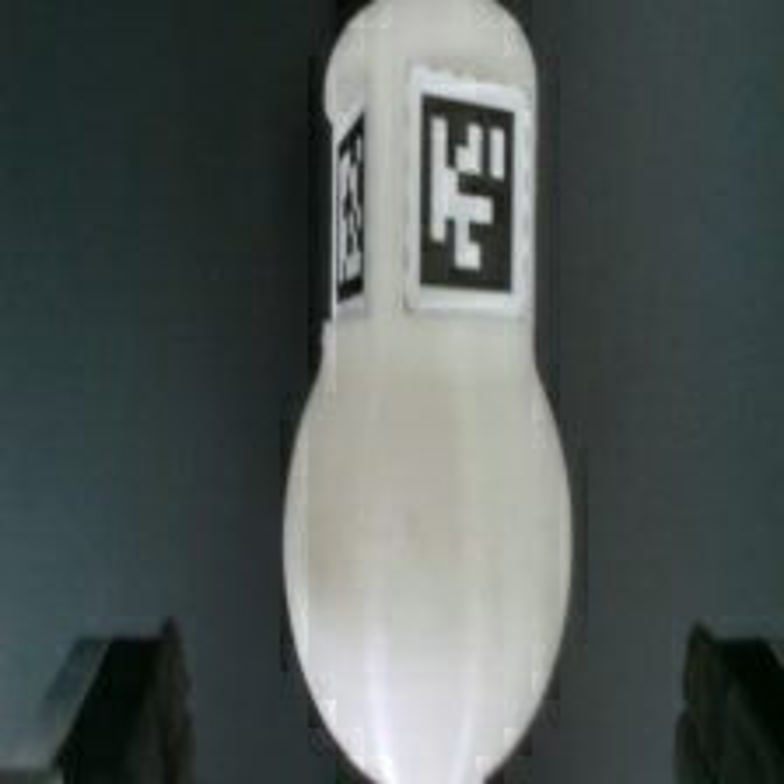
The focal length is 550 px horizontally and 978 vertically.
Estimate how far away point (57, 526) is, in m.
0.15
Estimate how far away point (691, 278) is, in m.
0.15
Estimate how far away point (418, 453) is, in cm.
9.5
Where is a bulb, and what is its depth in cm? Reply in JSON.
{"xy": [428, 530], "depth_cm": 9.5}
